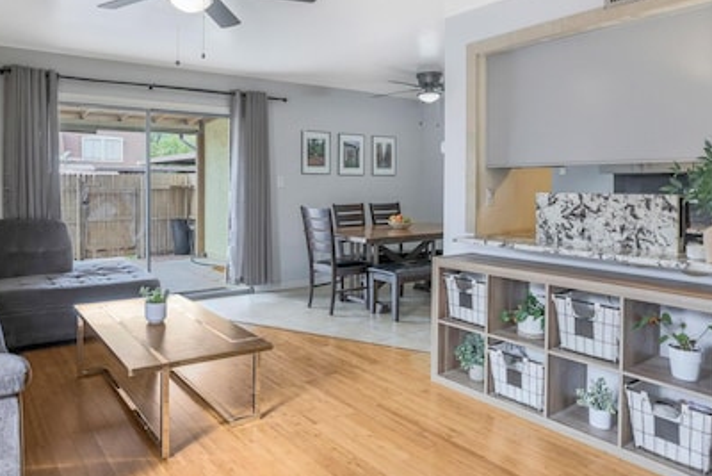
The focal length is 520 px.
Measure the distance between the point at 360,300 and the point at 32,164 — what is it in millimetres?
3368

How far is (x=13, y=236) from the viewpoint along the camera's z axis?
4.02 m

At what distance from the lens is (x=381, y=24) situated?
3.86m

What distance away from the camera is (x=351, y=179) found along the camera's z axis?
262 inches

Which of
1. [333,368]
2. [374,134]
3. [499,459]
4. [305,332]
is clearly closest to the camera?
[499,459]

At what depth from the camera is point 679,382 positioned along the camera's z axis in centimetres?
250

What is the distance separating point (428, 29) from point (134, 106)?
2925 millimetres

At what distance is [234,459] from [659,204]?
235 centimetres

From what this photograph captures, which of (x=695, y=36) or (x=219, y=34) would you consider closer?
(x=695, y=36)

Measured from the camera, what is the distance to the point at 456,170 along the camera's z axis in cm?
362

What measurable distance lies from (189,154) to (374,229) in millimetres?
2253

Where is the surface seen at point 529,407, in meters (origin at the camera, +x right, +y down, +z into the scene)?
(0.89, 0.88, 3.02)

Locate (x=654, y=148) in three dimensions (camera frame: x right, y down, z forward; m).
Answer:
(1.48, -0.47, 2.82)

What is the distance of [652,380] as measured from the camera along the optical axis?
8.31 ft

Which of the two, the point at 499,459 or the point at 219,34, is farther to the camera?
the point at 219,34

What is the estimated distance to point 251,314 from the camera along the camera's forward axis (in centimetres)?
485

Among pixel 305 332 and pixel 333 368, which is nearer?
pixel 333 368

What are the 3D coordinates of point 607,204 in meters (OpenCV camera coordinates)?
(1.29, -0.19, 2.90)

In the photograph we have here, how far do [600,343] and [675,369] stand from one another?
0.98 feet

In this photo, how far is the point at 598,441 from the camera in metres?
2.70

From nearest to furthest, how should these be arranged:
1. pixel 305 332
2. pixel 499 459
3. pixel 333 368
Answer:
pixel 499 459, pixel 333 368, pixel 305 332

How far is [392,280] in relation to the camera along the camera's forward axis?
467 cm

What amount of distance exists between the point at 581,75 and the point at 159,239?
4260 millimetres
